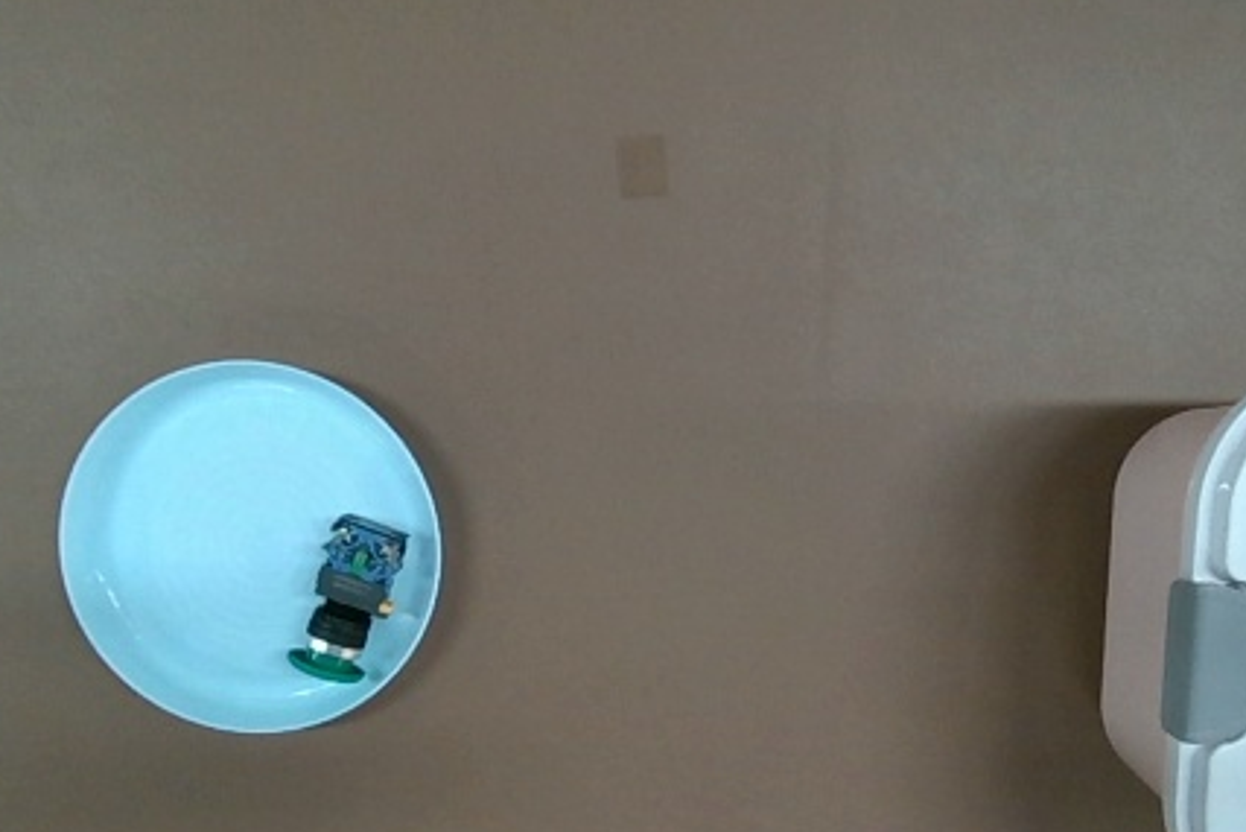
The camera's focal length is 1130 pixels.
Poking the blue switch so it moves away from the image's vertical centre line: left or right side? Answer: right
Which way does the blue switch travel if it's shoved outward, away from the photo's middle, right or left? Answer: left
Want the blue plate at pixel x=159, y=561 farther from the image centre? Push it from which side, right or left? Answer: right
Which direction, left or right, would you tug the blue plate at pixel x=159, y=561 to get it farther from the middle of the image? Answer: left
